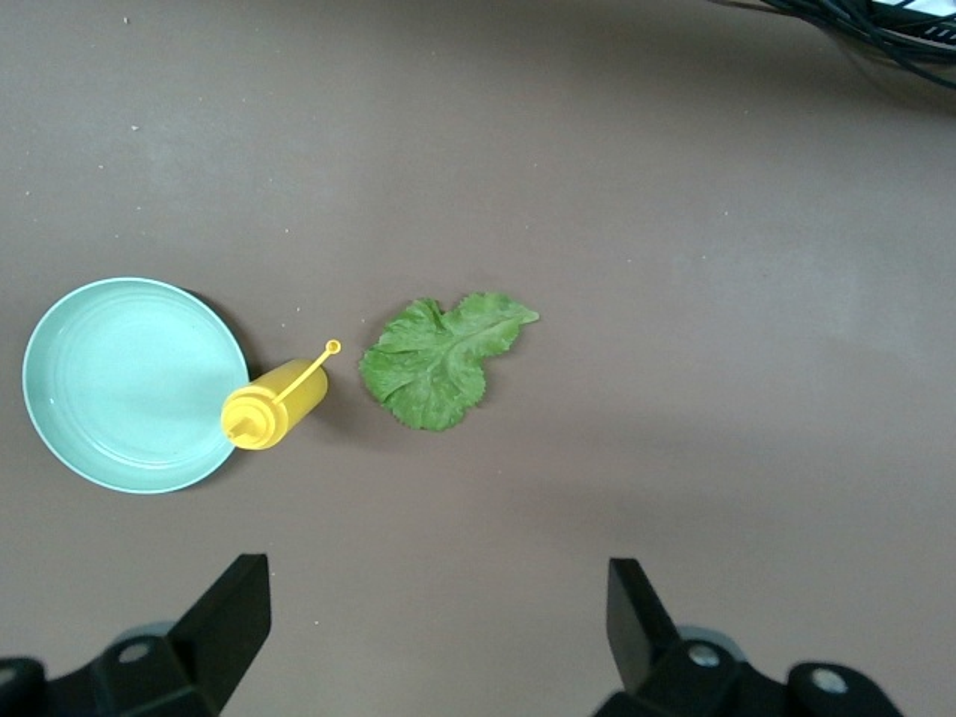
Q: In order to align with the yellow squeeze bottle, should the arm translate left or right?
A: Left.
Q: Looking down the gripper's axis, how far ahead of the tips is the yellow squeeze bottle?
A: 23.6 centimeters.
